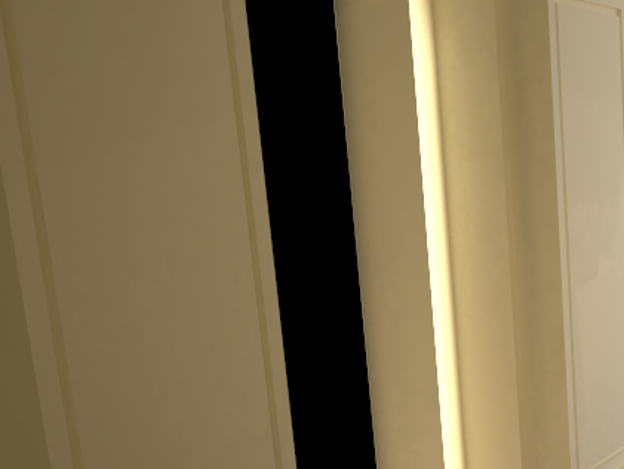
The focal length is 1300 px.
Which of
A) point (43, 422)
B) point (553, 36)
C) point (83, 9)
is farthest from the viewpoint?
point (553, 36)

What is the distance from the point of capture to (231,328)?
5189 mm

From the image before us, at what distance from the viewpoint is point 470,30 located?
820 cm

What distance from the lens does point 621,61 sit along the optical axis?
9144 millimetres

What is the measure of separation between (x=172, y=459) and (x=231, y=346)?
1.85 feet

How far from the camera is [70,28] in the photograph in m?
4.59

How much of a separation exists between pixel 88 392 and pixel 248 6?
4474 millimetres

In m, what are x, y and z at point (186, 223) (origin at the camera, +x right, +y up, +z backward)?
(-0.46, 0.03, -5.01)

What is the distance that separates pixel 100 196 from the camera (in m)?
4.63

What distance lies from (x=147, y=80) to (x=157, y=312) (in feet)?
2.60

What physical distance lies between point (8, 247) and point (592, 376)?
5.10 metres

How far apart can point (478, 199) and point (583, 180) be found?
0.74 m

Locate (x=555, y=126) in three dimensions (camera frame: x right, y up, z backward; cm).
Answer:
(146, 64, -807)

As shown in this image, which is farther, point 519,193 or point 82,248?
point 519,193

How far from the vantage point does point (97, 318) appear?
4.56 metres

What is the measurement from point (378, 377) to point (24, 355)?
4.32 meters

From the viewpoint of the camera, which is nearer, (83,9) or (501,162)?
(83,9)

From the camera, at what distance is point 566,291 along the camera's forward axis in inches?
321

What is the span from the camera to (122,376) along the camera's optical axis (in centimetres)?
463

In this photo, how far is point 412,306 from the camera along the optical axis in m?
8.21

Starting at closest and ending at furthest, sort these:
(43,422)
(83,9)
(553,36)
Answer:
1. (43,422)
2. (83,9)
3. (553,36)

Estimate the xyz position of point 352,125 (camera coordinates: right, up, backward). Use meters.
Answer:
(0.25, 0.64, -8.34)

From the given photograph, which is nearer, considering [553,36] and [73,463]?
[73,463]
